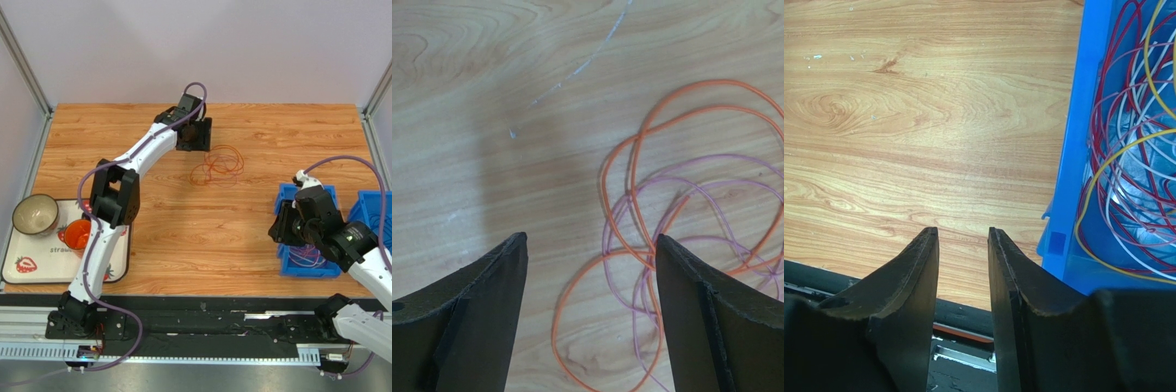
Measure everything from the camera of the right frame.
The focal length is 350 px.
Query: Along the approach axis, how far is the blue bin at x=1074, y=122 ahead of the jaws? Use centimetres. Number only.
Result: 3.9
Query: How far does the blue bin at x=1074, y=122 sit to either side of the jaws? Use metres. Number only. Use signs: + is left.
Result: -0.049
